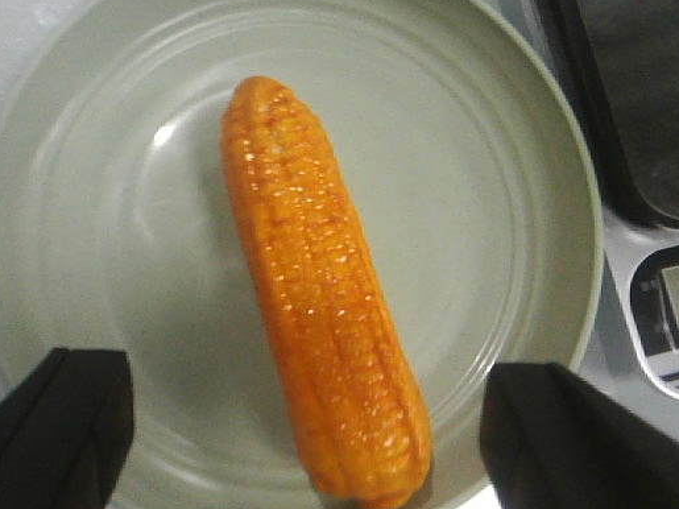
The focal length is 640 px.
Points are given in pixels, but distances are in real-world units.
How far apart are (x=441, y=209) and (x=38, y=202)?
138 millimetres

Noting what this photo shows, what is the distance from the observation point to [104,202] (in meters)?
0.217

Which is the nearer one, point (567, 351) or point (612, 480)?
point (612, 480)

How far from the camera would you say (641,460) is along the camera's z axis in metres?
0.079

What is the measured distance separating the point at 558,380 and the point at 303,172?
0.111m

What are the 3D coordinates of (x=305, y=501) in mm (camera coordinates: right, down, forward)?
(-11, 77, 202)

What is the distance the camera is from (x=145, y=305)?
8.43 inches

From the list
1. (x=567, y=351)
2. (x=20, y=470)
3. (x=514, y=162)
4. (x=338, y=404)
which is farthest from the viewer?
(x=514, y=162)

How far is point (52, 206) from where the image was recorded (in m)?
0.210

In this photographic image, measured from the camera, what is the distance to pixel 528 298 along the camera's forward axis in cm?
22.9

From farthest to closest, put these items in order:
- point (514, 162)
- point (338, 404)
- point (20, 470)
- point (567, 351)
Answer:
point (514, 162) > point (567, 351) > point (338, 404) > point (20, 470)

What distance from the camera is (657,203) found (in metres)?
0.216

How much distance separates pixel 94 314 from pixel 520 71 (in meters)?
0.168

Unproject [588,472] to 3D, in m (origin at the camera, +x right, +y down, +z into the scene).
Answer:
(0.031, 0.027, 0.083)

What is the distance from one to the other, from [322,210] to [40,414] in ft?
0.378

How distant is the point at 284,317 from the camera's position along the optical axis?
0.614 ft

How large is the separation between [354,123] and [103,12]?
3.68 inches

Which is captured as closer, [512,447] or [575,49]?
[512,447]

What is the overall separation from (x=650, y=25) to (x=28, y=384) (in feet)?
0.739

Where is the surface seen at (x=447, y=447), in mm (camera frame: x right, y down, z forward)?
(35, 63, 213)

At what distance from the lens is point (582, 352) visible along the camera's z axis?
210 millimetres

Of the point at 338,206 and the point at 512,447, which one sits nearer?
the point at 512,447

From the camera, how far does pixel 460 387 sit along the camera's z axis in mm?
224
